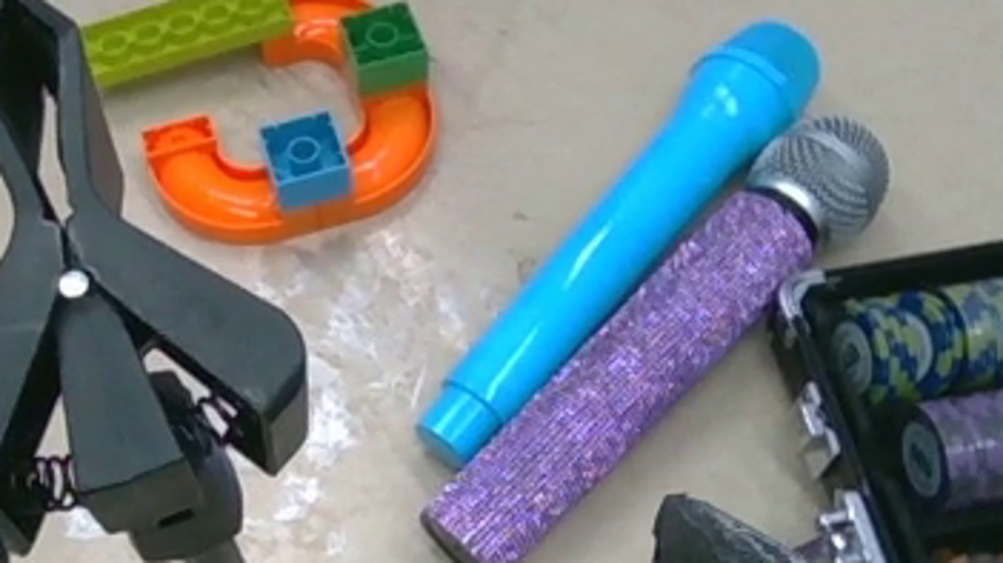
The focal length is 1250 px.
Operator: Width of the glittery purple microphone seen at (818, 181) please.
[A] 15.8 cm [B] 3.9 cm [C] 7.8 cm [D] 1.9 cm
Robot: B
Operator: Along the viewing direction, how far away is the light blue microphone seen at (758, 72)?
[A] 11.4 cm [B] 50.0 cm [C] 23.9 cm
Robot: B
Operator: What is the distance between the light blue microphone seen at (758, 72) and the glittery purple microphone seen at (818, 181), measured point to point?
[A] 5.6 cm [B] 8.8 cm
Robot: A
